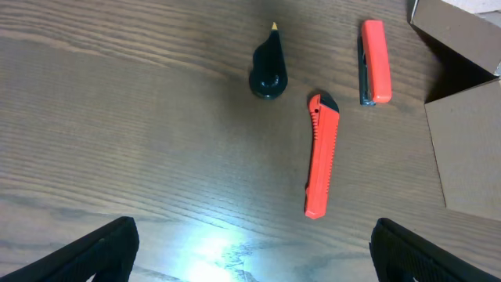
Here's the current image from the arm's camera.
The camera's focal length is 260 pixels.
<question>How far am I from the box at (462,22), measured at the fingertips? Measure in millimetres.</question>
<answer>311 mm</answer>
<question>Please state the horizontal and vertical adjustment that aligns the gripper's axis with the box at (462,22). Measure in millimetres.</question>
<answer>214 mm to the right, then 68 mm up</answer>
